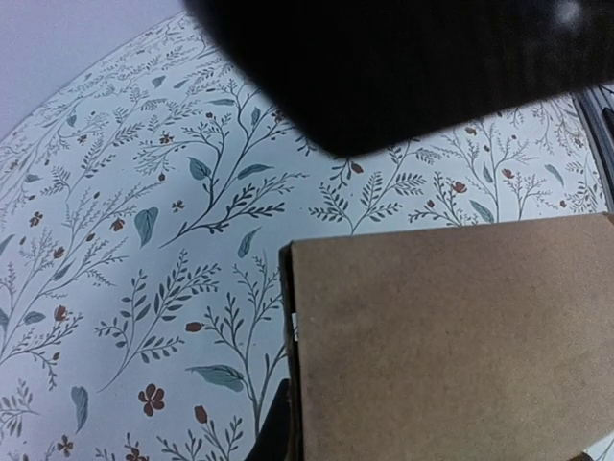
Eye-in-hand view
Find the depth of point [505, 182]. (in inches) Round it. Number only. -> 9
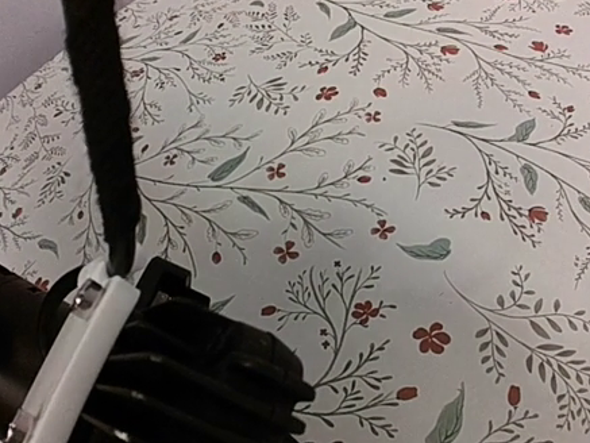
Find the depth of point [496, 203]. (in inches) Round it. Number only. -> 9
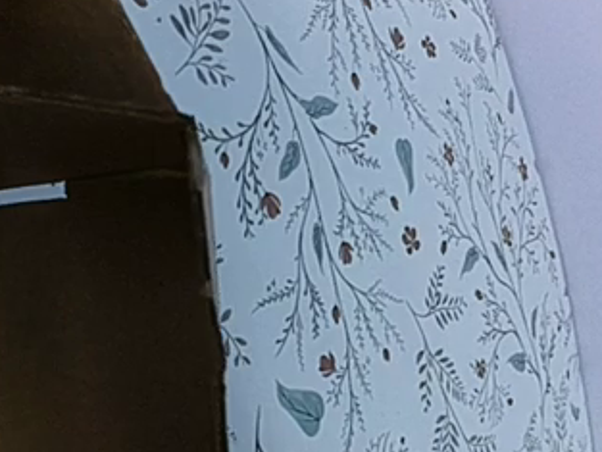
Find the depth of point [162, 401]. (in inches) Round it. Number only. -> 5
